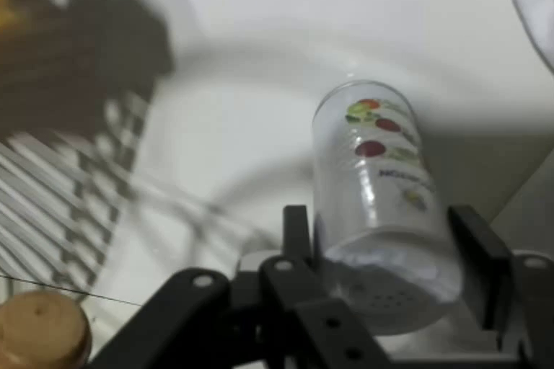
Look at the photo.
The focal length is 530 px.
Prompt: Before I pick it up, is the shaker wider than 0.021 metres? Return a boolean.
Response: True

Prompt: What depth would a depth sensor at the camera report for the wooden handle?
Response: Approximately 0.107 metres

